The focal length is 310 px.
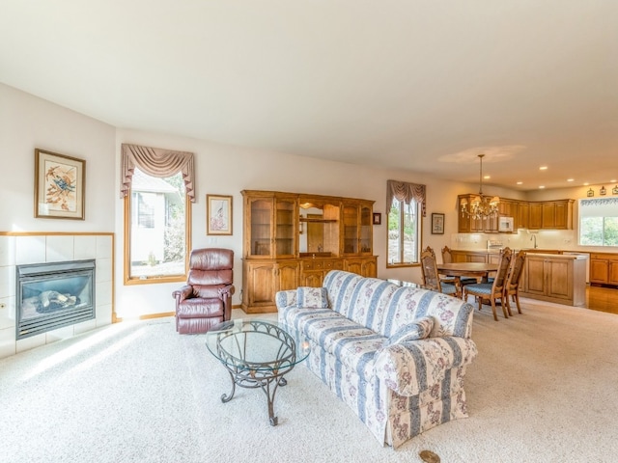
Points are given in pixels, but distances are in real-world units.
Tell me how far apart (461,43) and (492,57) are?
35cm

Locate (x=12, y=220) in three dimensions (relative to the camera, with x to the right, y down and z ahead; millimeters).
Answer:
(-3100, -116, 3207)

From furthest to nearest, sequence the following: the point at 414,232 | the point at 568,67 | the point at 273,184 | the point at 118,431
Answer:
the point at 414,232 → the point at 273,184 → the point at 568,67 → the point at 118,431

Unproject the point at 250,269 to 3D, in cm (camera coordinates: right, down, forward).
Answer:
(-91, 59, 477)

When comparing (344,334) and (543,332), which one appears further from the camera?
(543,332)

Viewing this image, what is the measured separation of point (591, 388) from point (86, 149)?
590 centimetres

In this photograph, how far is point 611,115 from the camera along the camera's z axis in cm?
346

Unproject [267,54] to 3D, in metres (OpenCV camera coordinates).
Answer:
(-0.33, -1.42, 2.47)

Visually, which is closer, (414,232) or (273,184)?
(273,184)

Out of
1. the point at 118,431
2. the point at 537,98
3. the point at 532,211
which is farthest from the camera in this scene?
the point at 532,211

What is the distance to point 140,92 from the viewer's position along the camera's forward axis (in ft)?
10.4

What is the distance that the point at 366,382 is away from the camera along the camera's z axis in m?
2.04

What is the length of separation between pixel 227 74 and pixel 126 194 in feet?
8.33

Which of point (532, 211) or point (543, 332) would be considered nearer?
point (543, 332)

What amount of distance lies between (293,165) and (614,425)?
4932 millimetres

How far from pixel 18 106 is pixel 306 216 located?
3.95 meters

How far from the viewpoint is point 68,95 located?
3.32 m

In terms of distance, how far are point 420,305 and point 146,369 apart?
8.31 ft

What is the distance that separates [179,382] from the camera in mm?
2645

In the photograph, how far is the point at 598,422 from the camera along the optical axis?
6.98ft

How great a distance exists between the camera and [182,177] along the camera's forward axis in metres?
4.72

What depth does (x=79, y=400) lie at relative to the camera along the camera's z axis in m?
2.36

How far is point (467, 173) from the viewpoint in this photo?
22.2 ft
